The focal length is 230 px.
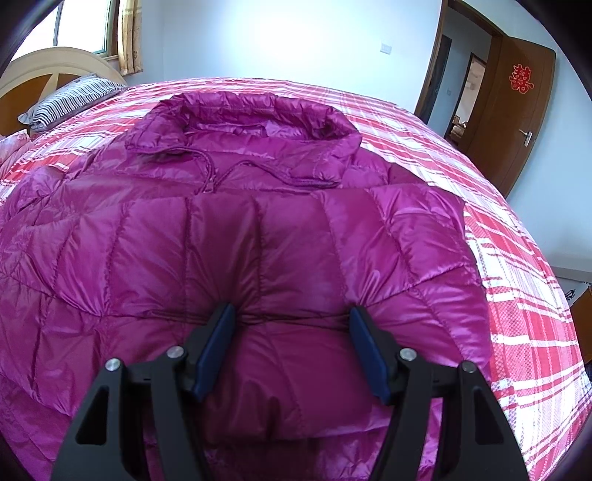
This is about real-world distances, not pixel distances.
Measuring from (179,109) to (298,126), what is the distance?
0.158 metres

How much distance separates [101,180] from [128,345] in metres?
0.158

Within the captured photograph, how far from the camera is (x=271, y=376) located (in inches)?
3.49

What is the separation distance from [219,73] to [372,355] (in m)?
2.279

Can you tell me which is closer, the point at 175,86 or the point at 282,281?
the point at 282,281

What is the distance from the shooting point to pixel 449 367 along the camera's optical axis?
0.203 ft

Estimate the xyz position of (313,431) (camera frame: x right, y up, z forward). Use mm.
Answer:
(10, -76, 73)

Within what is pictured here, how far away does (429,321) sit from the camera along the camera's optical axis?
10.8 cm

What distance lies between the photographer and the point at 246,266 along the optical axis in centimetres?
12.5

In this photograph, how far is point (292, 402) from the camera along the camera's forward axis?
0.080 metres

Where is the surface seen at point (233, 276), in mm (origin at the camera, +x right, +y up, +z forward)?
(-31, -14, 121)

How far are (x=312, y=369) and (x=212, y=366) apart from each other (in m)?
0.043

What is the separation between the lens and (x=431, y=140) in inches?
19.05

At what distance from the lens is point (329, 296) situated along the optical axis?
4.72 inches

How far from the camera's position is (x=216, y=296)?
115 millimetres

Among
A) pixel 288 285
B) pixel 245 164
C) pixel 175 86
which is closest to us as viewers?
pixel 288 285

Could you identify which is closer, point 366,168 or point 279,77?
point 366,168
